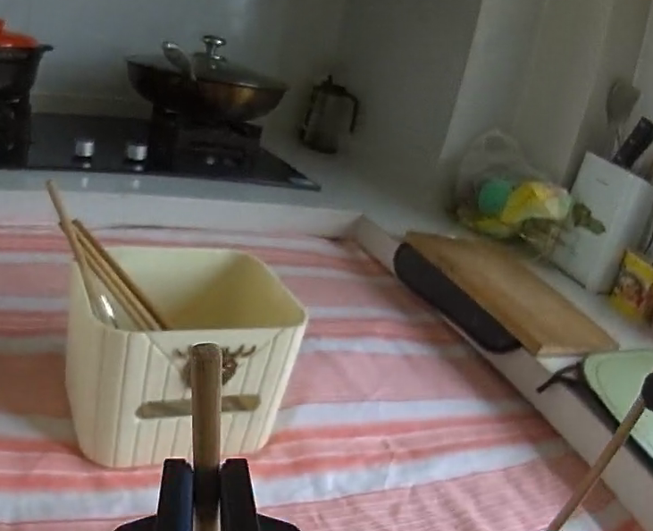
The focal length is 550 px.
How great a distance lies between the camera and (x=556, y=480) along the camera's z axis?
1.724ft

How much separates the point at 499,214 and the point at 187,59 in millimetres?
629

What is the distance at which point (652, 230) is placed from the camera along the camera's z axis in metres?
1.02

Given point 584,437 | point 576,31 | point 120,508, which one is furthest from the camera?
point 576,31

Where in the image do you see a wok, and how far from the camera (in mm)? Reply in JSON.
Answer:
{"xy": [205, 83], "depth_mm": 898}

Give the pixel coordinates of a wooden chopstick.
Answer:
(205, 423)

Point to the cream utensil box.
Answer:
(182, 360)

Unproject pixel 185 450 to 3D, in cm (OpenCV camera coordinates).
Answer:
(-10.4, 14.0, 39.1)

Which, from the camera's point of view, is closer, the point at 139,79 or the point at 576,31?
the point at 139,79

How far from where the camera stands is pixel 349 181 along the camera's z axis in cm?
114.6

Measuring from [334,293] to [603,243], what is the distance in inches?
23.66

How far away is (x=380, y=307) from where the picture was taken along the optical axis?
76.8 centimetres

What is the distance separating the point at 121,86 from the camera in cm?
119.7

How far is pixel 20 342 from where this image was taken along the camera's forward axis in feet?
1.49

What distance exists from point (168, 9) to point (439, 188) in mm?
734

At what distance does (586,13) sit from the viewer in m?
0.99

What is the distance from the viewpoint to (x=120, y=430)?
35.5 cm

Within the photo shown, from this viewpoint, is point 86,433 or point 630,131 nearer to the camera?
point 86,433

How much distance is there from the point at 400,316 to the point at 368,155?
637mm

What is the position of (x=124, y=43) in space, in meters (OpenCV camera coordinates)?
(-0.440, -0.531, 1.154)
